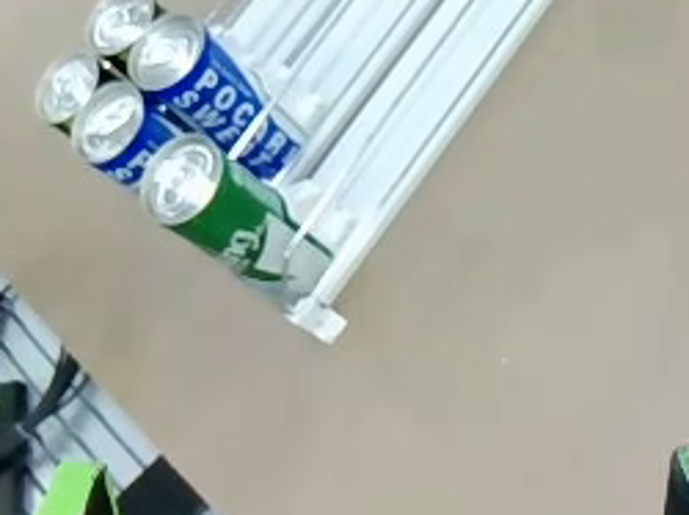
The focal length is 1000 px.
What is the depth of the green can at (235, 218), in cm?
53.5
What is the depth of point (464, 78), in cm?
64.0
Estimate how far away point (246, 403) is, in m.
0.611
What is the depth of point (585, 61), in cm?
61.7
